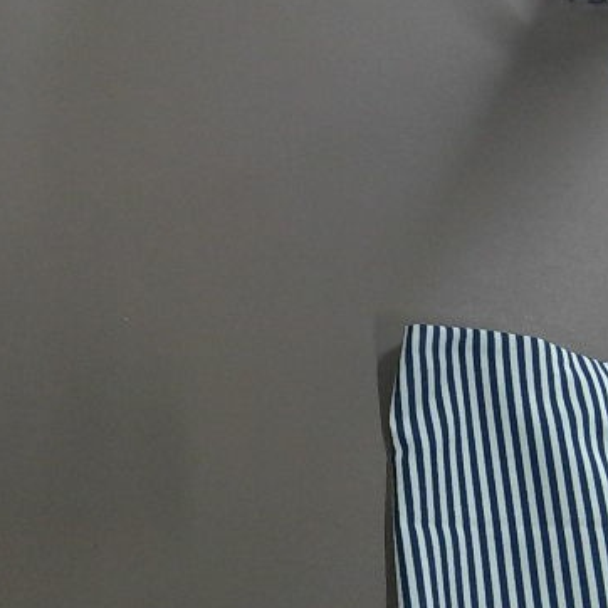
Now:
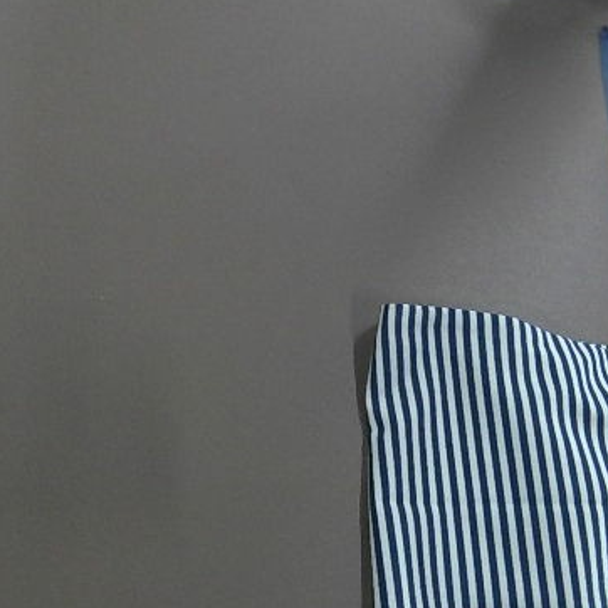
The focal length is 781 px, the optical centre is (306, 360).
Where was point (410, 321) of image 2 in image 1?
[434, 342]
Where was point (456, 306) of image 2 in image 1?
[480, 327]
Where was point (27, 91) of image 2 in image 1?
[52, 113]
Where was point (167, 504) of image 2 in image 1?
[190, 526]
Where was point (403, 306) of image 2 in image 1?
[427, 327]
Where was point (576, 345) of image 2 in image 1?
[602, 366]
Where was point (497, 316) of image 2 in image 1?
[522, 337]
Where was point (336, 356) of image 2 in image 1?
[360, 377]
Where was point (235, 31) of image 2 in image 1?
[258, 52]
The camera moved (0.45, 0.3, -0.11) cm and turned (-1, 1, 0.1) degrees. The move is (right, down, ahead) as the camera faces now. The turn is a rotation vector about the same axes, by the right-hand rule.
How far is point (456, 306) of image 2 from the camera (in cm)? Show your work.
In image 1: (480, 327)
Lens distortion: small
With the camera's turn undone = (480, 327) rotated by (1, -1, -0.1) degrees = (466, 313)
Parallax in x = 466 − 456 = 10 px
Pixels from centre = 466 − 306 = 160 px
Depth = (focal length × move right − pixels from centre × move ahead) ÷ parallax = (781 × 0.45 − 160 × (-0.11)) ÷ 10 = (351.45 − (-17.6)) ÷ 10 = 369.05 ÷ 10 = 36.9 cm
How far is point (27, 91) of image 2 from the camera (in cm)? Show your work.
In image 1: (52, 113)
Lens distortion: small
With the camera's turn undone = (52, 113) rotated by (1, -1, -0.1) degrees = (35, 97)
Parallax in x = 35 − 27 = 8 px, too small to triangulate
Estimated depth ≈ 37.6 cm
